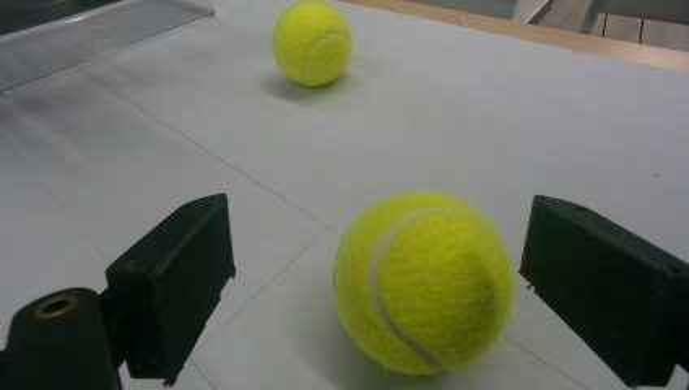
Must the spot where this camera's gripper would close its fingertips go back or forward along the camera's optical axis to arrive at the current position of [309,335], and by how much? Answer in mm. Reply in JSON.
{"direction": "forward", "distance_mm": 45}

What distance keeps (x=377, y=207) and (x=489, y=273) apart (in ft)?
0.146

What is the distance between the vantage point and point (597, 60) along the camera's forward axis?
314 millimetres

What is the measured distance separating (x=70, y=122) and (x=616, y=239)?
0.371m

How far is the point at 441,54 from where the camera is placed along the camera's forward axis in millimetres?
339

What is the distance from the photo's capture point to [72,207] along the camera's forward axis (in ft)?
0.737

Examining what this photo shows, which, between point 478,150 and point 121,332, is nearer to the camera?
point 121,332

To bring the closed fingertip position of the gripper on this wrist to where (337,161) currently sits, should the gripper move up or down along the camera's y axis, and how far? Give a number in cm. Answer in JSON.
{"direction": "up", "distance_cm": 2.9}

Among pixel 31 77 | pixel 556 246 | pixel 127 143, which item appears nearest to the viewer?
pixel 556 246

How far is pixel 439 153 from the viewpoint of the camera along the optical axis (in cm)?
23.8

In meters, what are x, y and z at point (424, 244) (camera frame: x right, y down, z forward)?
(0.026, 0.016, 0.111)

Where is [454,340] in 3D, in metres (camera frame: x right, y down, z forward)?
(0.034, 0.045, 0.109)

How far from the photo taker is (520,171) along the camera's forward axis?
0.221m

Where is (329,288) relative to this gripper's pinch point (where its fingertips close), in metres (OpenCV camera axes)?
(-0.016, 0.039, 0.061)

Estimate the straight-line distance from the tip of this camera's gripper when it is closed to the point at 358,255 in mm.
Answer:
17

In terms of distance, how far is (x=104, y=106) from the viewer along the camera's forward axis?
12.24 inches

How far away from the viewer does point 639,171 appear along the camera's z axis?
21.5 centimetres

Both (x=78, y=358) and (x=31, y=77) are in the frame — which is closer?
(x=78, y=358)

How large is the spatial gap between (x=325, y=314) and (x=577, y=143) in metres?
0.202

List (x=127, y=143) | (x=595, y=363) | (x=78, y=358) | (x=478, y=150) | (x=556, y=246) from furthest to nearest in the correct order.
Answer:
1. (x=127, y=143)
2. (x=478, y=150)
3. (x=595, y=363)
4. (x=556, y=246)
5. (x=78, y=358)

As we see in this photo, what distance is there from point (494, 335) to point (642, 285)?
0.060 m

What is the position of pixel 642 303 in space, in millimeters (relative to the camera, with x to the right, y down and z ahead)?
(56, 20, 65)

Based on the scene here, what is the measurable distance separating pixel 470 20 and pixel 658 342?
1.569 feet

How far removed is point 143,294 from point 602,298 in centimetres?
9.0

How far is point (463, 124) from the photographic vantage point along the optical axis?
260mm

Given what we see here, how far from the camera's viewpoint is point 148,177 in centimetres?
24.0

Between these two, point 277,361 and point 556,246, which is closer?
point 556,246
